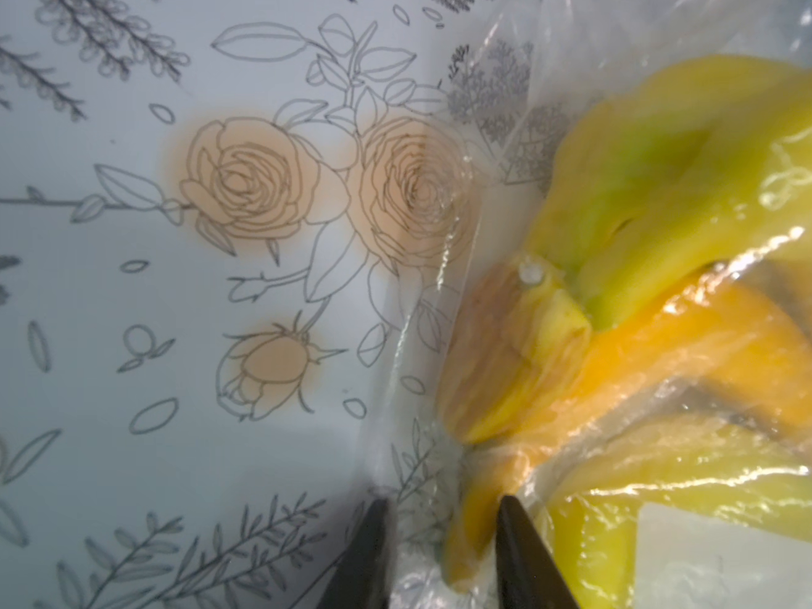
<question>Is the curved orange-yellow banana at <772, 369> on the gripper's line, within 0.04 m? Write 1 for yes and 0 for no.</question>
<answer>0</answer>
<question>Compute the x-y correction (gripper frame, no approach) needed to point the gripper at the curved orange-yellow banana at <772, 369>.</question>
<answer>Move 3.1 in right and 1.1 in up.</answer>
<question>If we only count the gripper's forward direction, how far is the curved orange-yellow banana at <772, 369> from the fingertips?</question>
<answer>Something like 0.6 in.</answer>
